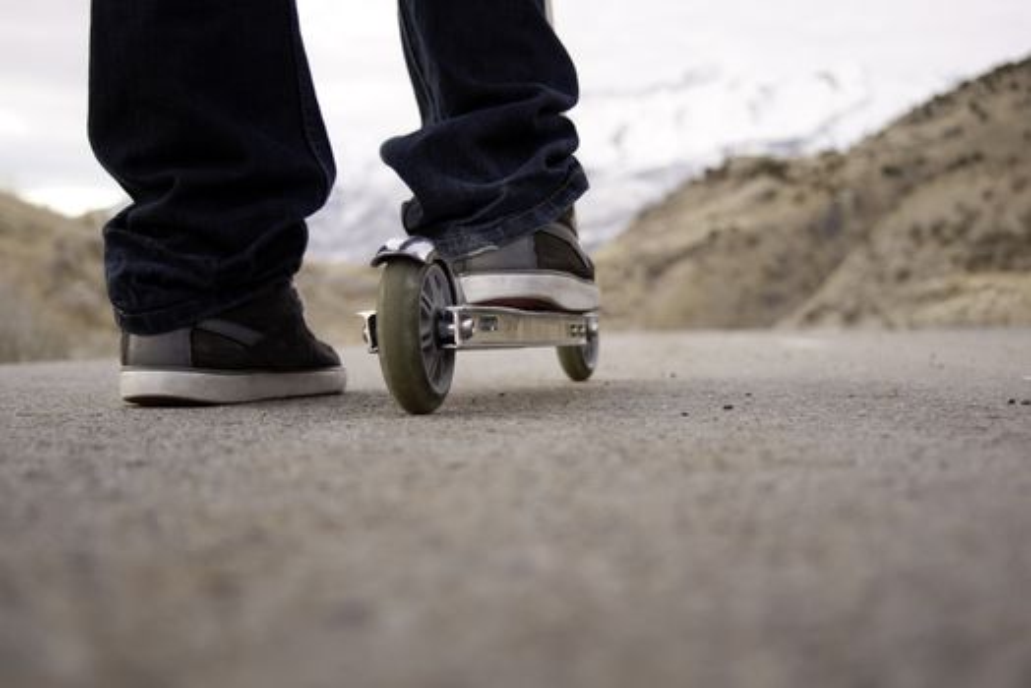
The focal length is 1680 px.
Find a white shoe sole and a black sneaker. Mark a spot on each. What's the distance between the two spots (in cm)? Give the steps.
White shoe sole: pixel (225, 386), depth ~ 158.5 cm
Black sneaker: pixel (233, 358), depth ~ 159.6 cm
Gap in the image plane ~ 2.6 cm
Depth gap = 159.6 - 158.5 = 1.1 cm
Distance = sqrt(gap in the image plane**2 + depth gap**2) = sqrt(2.6**2 + 1.1**2) = 2.8 cm
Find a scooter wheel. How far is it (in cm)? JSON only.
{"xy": [414, 335], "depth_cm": 140.7}
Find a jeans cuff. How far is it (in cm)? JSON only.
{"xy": [189, 309], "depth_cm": 156.5}
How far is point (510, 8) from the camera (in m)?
1.565
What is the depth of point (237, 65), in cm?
156.3
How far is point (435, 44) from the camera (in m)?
1.570
